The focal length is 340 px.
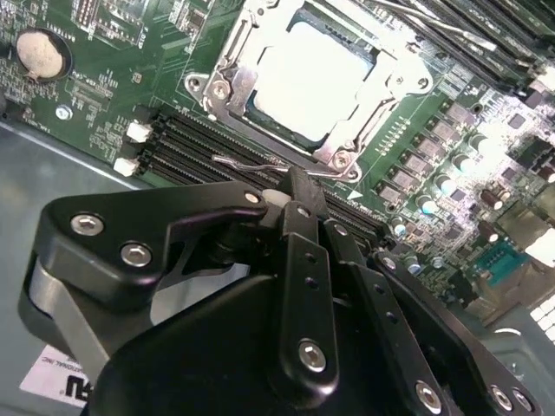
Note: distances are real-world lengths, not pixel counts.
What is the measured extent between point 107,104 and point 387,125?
0.143 meters

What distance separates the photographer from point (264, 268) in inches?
4.18

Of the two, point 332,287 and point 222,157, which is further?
point 222,157

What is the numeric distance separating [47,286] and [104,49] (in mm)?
132

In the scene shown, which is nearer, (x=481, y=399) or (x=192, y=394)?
(x=192, y=394)

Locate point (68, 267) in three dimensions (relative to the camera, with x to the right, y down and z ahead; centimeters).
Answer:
(-4.0, 1.2, 6.6)

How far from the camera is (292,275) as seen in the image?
0.271ft

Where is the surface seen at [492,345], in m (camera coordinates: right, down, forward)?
(0.114, 0.074, 0.180)

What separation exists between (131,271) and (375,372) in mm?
55

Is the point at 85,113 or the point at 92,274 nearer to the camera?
the point at 92,274

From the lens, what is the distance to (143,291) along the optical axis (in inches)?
2.65

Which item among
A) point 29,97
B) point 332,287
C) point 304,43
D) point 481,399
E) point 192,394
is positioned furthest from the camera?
point 29,97

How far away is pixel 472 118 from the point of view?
0.171m

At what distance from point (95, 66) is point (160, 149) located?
0.049 meters

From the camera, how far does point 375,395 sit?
0.069m

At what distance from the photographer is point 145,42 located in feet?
0.520

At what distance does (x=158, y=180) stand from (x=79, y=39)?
0.077 metres

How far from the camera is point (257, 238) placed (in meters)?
0.112

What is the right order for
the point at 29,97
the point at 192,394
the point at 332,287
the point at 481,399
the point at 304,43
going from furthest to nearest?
the point at 29,97 → the point at 304,43 → the point at 332,287 → the point at 481,399 → the point at 192,394

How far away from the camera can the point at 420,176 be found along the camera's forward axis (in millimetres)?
189

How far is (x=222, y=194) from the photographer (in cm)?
10.5

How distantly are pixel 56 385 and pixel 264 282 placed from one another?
2.82 inches

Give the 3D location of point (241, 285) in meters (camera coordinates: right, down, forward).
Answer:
(-0.008, 0.019, 0.082)
